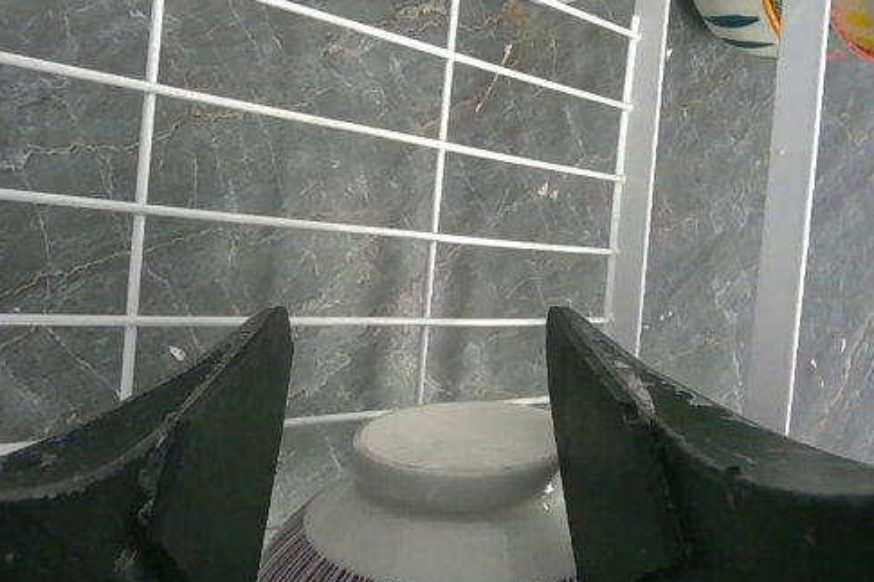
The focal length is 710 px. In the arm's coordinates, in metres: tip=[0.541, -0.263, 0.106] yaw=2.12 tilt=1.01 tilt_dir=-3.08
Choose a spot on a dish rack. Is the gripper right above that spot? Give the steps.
Dish rack: pixel (793, 157)
Going straight down, the gripper lands at: (245, 283)
Error right in the image ≈ 0.132 m
Error up in the image ≈ 0.038 m
Image right, in the arm's axes = (cos(yaw), sin(yaw)) = (cos(2.12), sin(2.12)) = (-0.522, 0.853)
Image up, in the arm's axes = (-sin(yaw), cos(yaw)) = (-0.853, -0.522)
Move = error right · image right + error up · image up = 0.132 · (-0.522, 0.853) + 0.038 · (-0.853, -0.522) = (-0.101, 0.093) m
New position = tip + move = (0.541, -0.263) + (-0.101, 0.093) = (0.440, -0.170) m
Length of the move = √((-0.101)² + 0.093²) = 0.137 m
Lined up (within 0.02 m)? 0.137 ≥ 0.02, so no
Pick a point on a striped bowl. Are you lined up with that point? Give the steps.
Striped bowl: pixel (433, 557)
Going straight down, the gripper lands at: (245, 283)
Error right in the image ≈ -0.022 m, after correcting for the viewing angle (in raw pixels, the point is right of the landing spot)
Error up in the image ≈ -0.031 m
Image right, in the arm's axes = (cos(yaw), sin(yaw)) = (cos(2.12), sin(2.12)) = (-0.522, 0.853)
Image up, in the arm's axes = (-sin(yaw), cos(yaw)) = (-0.853, -0.522)
Move = error right · image right + error up · image up = -0.022 · (-0.522, 0.853) + (-0.031) · (-0.853, -0.522) = (0.038, -0.003) m
New position = tip + move = (0.541, -0.263) + (0.038, -0.003) = (0.579, -0.266) m
Length of the move = √(0.038² + (-0.003)²) = 0.038 m
Lined up (within 0.02 m)? 0.038 ≥ 0.02, so no
